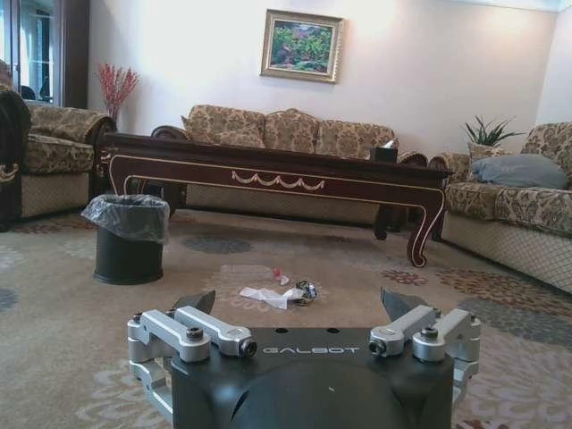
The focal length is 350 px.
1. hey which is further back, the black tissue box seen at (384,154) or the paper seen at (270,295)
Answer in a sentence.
The black tissue box is farther.
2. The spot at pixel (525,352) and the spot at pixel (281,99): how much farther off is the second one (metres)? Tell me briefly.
By about 2.71 m.
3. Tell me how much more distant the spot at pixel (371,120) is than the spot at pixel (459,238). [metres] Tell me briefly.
Looks like 1.37 m.
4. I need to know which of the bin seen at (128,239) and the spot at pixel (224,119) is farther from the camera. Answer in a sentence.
That's the spot at pixel (224,119).
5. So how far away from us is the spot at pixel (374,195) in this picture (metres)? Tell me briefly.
About 1.72 m.
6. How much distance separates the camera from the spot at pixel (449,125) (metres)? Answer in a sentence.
It's 3.68 m away.
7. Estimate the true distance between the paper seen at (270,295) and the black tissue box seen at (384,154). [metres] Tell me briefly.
approx 1.09 m
